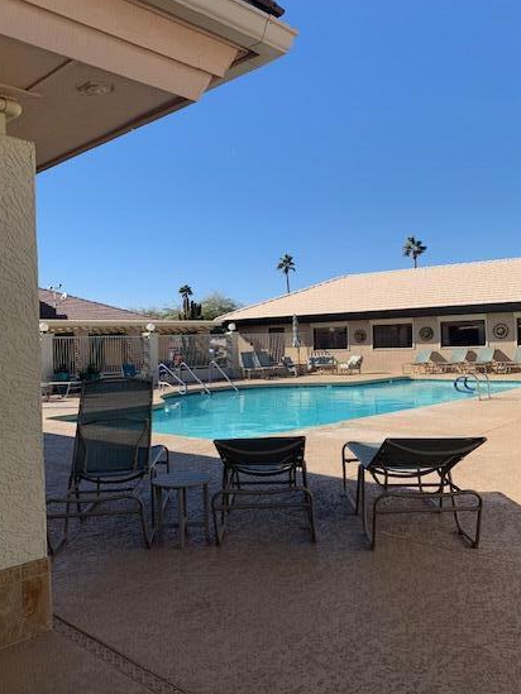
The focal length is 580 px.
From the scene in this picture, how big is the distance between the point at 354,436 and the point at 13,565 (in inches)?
279

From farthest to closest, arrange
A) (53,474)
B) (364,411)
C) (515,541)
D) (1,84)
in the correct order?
(364,411) → (53,474) → (515,541) → (1,84)

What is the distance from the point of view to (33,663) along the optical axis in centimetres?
280

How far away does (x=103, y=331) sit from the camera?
29.2 m

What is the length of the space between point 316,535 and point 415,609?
1.45 metres

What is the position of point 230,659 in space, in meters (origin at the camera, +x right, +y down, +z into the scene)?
(-0.15, 1.53, 2.84)

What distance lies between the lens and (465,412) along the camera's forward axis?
12749 mm

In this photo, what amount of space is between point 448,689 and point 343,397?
59.6ft

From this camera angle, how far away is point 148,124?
388 cm

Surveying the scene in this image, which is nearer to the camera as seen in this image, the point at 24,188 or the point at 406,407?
the point at 24,188

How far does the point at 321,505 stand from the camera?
563 centimetres

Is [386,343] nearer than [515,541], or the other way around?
[515,541]

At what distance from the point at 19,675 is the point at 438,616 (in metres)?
2.20

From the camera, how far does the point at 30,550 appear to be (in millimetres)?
3117

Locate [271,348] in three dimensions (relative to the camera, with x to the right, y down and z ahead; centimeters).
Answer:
(57, 8, 3083)

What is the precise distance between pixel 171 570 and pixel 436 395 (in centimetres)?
1753

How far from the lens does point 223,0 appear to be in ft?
9.97

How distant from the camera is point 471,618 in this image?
325cm

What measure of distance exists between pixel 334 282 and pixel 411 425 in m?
24.4

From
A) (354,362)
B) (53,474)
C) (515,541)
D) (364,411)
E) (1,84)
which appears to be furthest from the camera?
(354,362)

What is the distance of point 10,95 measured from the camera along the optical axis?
3151 millimetres

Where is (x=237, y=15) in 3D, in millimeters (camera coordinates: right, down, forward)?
(-125, -1764, 3108)

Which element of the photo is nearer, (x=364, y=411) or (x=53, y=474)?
(x=53, y=474)
